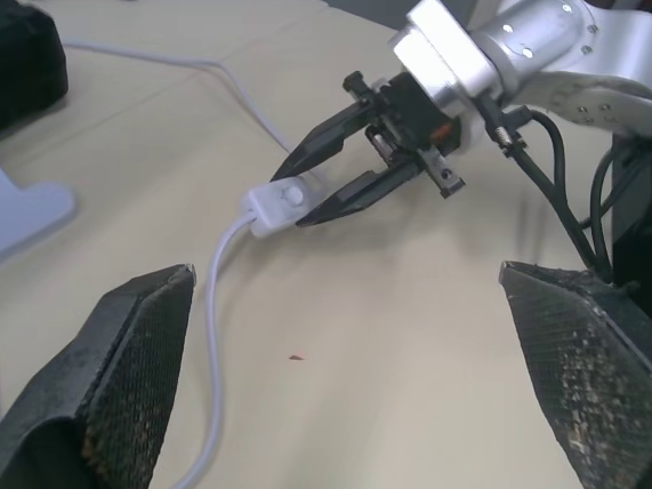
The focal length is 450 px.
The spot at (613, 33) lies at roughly 24 centimetres from the camera.
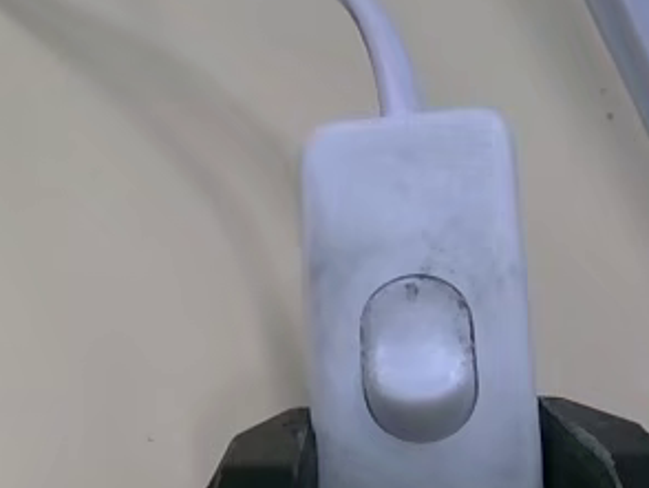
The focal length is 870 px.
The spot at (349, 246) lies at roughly 9 centimetres from the camera.
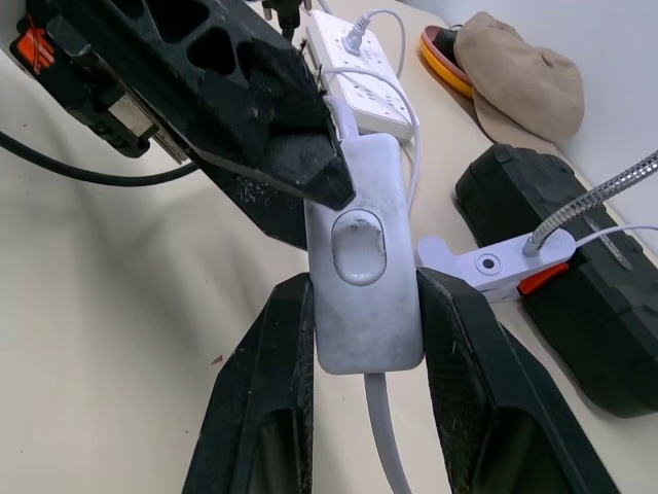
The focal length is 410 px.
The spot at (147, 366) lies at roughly 18 centimetres from the camera.
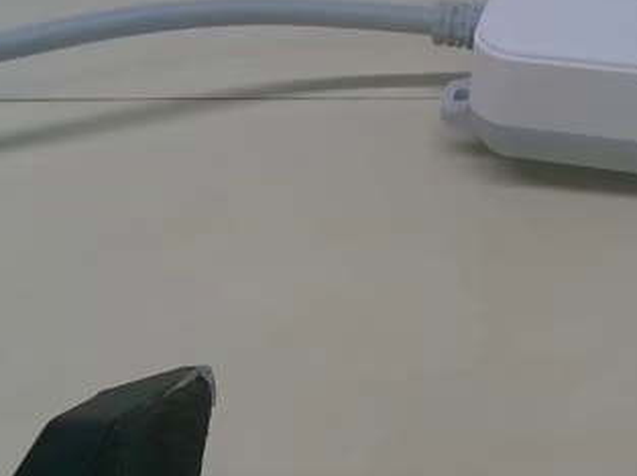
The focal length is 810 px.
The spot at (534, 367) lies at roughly 15 centimetres from the camera.
